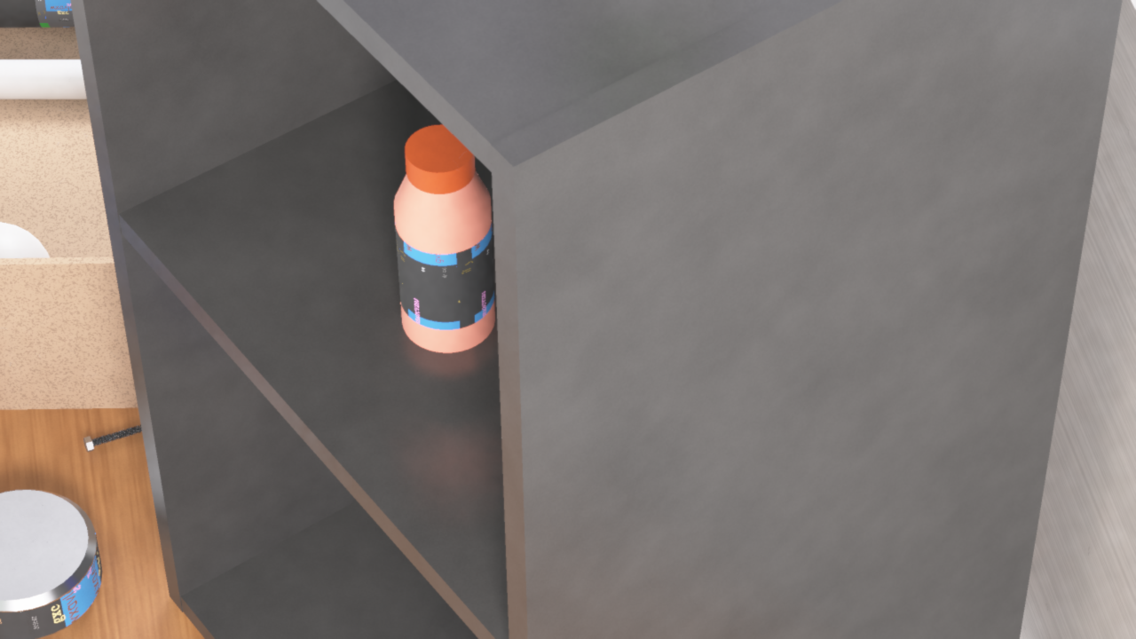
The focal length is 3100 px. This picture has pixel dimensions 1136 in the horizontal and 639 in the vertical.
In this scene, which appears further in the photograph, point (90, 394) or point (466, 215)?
point (90, 394)

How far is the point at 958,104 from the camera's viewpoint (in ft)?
3.968

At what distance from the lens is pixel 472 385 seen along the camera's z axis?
1.388 meters

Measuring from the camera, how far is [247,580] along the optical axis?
168.5 centimetres

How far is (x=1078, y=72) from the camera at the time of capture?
4.098ft

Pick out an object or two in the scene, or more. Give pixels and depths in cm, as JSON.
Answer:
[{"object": "bottle", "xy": [444, 244], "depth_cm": 135.1}]

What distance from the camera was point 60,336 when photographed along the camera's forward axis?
1.746 m

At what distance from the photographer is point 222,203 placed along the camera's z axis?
1.469m

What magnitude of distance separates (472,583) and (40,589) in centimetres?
42.2

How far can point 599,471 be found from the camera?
121.4 centimetres

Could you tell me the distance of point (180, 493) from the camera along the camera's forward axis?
1.623 metres

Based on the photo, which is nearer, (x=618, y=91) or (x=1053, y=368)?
(x=618, y=91)

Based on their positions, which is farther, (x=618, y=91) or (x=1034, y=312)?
(x=1034, y=312)

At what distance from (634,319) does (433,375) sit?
0.805 ft

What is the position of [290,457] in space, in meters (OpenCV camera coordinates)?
(-0.149, 0.074, 1.662)

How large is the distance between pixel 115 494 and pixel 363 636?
7.24 inches

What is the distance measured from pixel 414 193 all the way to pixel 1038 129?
27.3cm

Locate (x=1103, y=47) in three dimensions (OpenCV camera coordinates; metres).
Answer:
(0.216, -0.110, 1.249)
